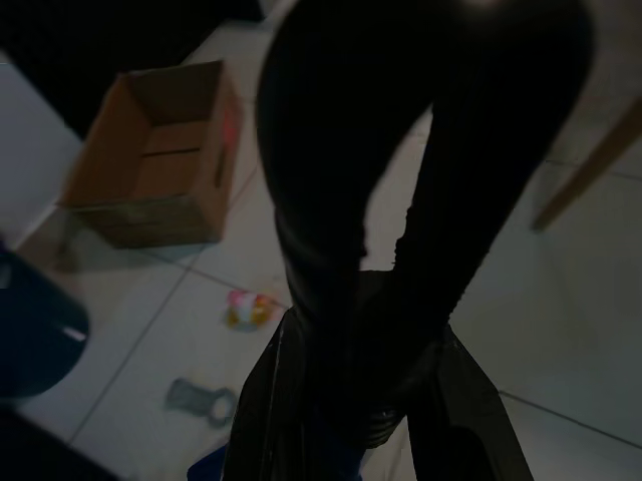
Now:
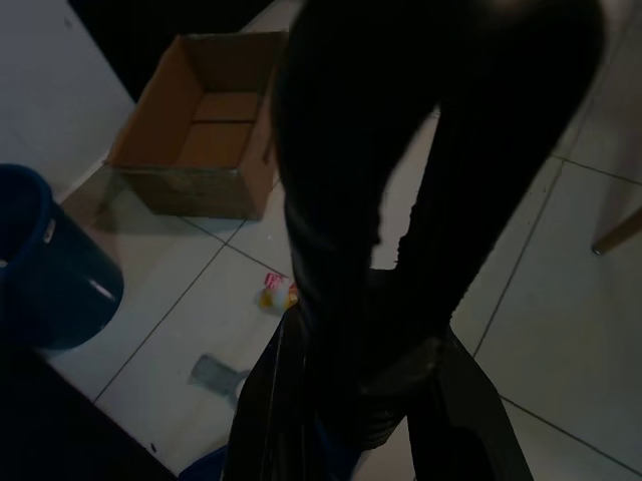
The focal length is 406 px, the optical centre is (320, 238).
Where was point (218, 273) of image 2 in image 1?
[183, 298]
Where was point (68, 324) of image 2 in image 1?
[35, 369]
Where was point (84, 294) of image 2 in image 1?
[49, 336]
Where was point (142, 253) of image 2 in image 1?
[106, 288]
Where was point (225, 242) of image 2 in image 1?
[187, 267]
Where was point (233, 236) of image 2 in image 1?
[195, 261]
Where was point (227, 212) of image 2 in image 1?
[186, 238]
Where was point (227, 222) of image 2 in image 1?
[187, 248]
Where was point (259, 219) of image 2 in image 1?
[218, 241]
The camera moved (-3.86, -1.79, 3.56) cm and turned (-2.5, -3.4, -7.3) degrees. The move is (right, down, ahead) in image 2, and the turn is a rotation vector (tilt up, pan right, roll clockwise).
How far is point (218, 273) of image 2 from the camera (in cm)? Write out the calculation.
Match in image 1: (183, 298)
Lens distortion: small
Corrected for the turn = (183, 298) rotated by (2.5, 3.4, 7.3) degrees = (205, 263)
Disparity in x = 205 - 218 = -13 px
Pixels from centre = 205 - 320 = -115 px
Depth = (focal length * move right - pixels from centre * move ahead) / disparity = (406 * (-3.86) - (-115) * 3.56) / (-13) = (-1567.16 - (-409.4)) / (-13) = -1157.76 / (-13) = 89.1 cm
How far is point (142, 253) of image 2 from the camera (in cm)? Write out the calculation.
Match in image 1: (106, 288)
Lens distortion: small
Corrected for the turn = (106, 288) rotated by (2.5, 3.4, 7.3) degrees = (133, 244)
Disparity in x = 133 - 142 = -9 px, too small to triangulate
Depth by eye ≈ 93.7 cm
